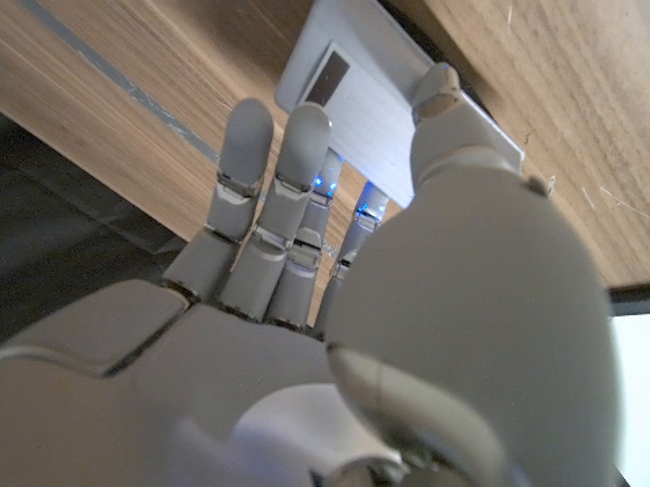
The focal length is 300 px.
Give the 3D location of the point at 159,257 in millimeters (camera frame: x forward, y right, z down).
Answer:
(462, -262, 21)

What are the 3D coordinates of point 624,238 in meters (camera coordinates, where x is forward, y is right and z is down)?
(0.192, 0.182, -0.002)

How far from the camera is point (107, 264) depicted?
0.422m

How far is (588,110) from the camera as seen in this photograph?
14.8 cm

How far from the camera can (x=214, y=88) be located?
22.1 centimetres

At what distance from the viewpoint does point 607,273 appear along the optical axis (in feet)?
0.715

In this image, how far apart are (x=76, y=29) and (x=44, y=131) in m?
0.238

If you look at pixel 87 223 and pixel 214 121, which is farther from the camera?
pixel 87 223

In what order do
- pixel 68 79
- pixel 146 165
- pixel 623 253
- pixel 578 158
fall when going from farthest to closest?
pixel 146 165, pixel 68 79, pixel 623 253, pixel 578 158

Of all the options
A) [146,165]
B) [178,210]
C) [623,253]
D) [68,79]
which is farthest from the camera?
[178,210]

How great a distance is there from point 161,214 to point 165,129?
198mm

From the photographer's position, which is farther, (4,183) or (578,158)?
(4,183)

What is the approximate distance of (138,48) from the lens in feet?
0.717

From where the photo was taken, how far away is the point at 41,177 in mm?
403

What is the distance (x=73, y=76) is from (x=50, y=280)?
0.254 metres

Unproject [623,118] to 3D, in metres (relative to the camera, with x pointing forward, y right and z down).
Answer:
(0.146, 0.136, -0.053)

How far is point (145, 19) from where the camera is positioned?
199 millimetres

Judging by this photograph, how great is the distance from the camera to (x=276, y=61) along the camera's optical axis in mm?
187

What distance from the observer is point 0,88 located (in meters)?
0.341

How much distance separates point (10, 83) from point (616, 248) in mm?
575

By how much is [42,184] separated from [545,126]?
21.96 inches

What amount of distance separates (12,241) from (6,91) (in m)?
0.167
